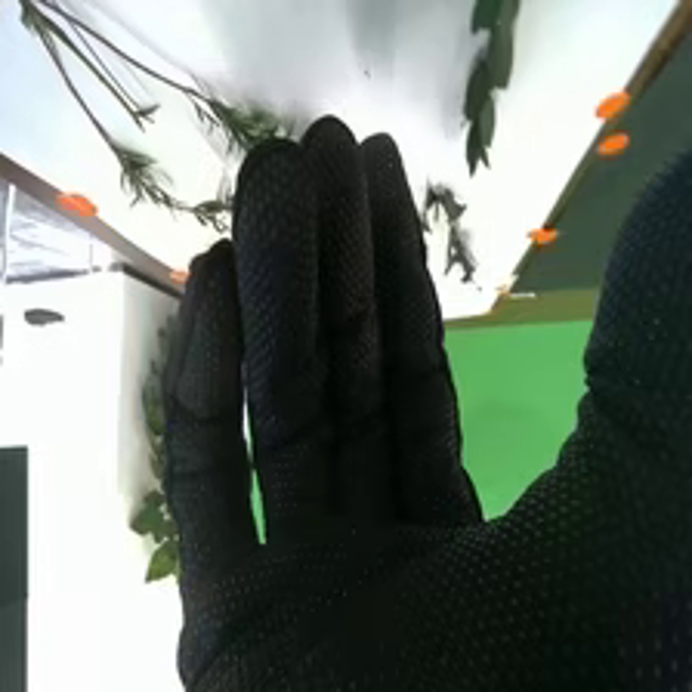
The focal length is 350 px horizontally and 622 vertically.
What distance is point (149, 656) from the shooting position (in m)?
2.81

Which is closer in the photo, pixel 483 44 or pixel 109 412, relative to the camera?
pixel 483 44

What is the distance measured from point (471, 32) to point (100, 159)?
188 millimetres

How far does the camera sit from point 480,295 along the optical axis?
39.0cm

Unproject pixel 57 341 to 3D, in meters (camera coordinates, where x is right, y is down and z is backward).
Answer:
(-2.008, -0.009, -2.377)

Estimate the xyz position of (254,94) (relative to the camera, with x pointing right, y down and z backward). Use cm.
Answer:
(-4.2, -6.2, -15.3)

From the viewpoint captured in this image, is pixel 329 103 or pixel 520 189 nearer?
pixel 329 103

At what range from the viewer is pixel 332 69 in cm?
14.5

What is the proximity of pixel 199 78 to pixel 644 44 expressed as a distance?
181 millimetres

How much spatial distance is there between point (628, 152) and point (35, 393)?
10.098ft

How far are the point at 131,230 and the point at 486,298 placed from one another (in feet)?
1.14

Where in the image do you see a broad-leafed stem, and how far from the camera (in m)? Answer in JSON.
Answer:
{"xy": [489, 78], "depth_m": 0.150}

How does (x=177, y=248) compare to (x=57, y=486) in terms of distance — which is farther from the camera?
(x=57, y=486)

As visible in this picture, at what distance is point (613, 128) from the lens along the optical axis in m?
0.18

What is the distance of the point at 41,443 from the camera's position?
233.5 cm

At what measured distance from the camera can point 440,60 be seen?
0.14 m

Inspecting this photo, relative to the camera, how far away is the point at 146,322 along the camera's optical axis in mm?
2858

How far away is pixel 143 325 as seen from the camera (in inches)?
111.61
